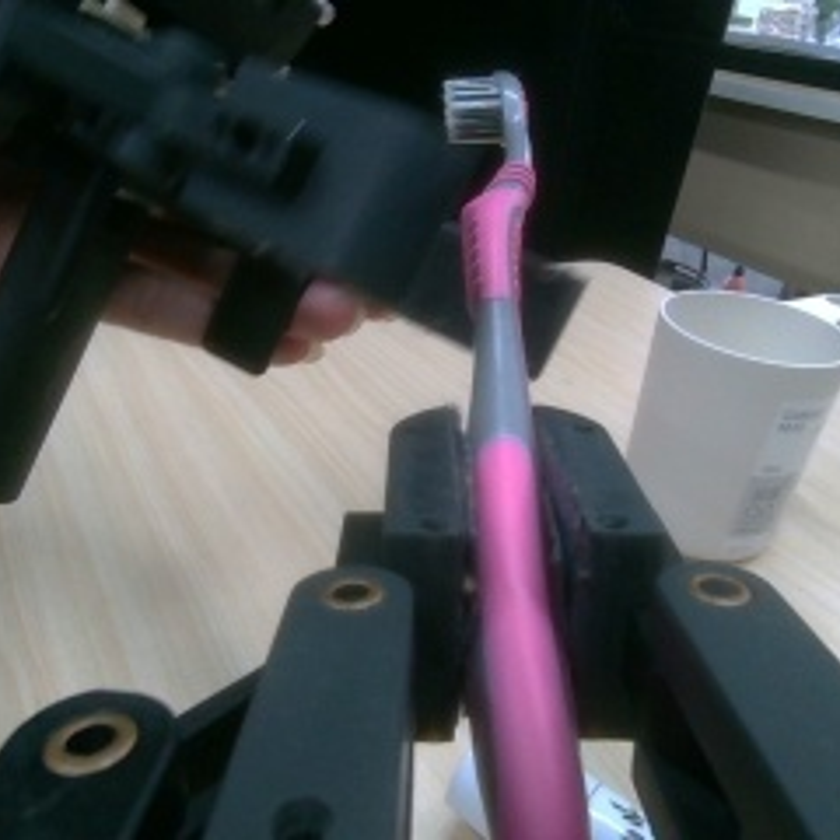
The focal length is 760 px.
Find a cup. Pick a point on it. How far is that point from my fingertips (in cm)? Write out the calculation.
Where the fingertips would meet: pixel (482, 464), depth ≈ 11.2 cm
Cup: pixel (736, 421), depth ≈ 28.5 cm
Forward = object depth - fingertip depth = 28.5 - 11.2 = 17.3 cm
Right of the fingertips ≈ 10.9 cm
Down from the fingertips ≈ -0.6 cm
Total distance = sqrt(forward^2 + right^2 + down^2) = sqrt(17.3^2 + 10.9^2 + (-0.6)^2) = 20.5 cm
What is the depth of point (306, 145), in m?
0.107
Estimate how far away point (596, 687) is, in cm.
7.3
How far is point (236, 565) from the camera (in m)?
0.292
